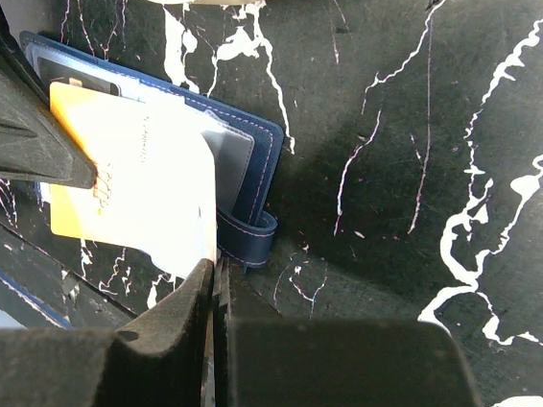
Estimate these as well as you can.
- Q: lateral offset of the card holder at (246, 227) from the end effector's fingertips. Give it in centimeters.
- Best guess: 1.3 cm right.
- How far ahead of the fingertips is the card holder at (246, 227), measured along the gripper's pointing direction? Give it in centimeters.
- Looks like 2.4 cm.
